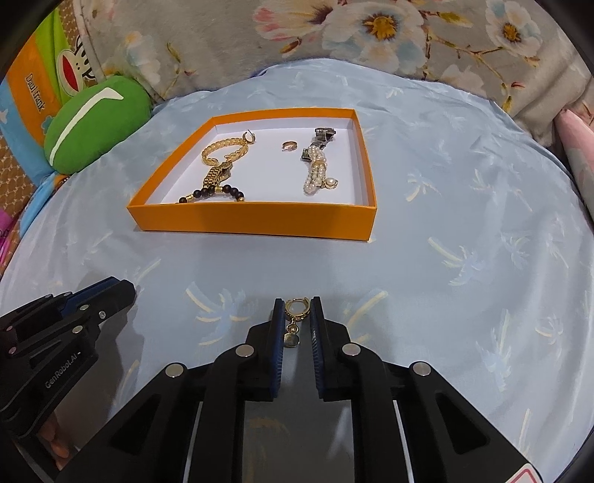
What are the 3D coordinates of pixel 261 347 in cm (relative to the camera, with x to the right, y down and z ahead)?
(-1.4, 3.7, 8.1)

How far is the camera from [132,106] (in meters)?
0.400

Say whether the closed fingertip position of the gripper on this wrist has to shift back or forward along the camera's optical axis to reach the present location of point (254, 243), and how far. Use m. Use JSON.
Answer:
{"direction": "forward", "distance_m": 0.037}

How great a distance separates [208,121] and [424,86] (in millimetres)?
449

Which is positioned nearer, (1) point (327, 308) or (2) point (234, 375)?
(2) point (234, 375)

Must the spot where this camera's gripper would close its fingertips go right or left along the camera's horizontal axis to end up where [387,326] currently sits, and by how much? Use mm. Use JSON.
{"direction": "right", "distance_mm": 50}

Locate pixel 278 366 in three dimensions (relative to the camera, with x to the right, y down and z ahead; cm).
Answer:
(-0.7, 4.2, 7.5)

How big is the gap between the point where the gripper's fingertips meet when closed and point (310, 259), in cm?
4.0

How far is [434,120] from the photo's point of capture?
280 mm

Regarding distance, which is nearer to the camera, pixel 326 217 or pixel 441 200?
pixel 326 217

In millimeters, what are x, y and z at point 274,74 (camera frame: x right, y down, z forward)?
(-52, -376, 386)

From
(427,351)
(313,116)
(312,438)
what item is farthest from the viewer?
(313,116)

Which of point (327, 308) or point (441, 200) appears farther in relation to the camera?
point (441, 200)

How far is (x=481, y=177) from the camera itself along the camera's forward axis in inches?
7.77

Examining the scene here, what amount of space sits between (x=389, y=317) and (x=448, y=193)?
5.92 inches

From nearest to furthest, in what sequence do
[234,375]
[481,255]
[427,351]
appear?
[234,375]
[427,351]
[481,255]

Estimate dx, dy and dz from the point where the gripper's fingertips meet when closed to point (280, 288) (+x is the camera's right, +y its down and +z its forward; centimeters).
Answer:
(-1.3, -1.2, 1.3)

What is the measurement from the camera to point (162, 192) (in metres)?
0.211

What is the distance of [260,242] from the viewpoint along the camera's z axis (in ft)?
0.547

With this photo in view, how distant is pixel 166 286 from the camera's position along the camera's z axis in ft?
0.484

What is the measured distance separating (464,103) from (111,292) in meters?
0.579

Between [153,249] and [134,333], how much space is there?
0.077 m

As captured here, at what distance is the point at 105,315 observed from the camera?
0.104 metres

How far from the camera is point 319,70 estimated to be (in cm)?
35.7

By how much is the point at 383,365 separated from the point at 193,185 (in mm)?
237

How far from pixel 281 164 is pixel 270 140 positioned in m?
0.066

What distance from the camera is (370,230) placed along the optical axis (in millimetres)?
150
